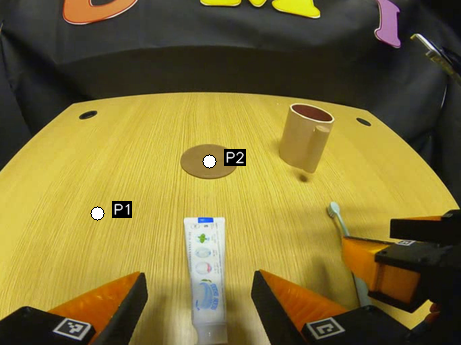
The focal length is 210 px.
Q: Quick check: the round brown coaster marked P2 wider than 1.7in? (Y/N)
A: Y
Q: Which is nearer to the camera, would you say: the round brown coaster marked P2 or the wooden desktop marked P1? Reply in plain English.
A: Of the round brown coaster marked P2 and the wooden desktop marked P1, nearest the camera position is the wooden desktop.
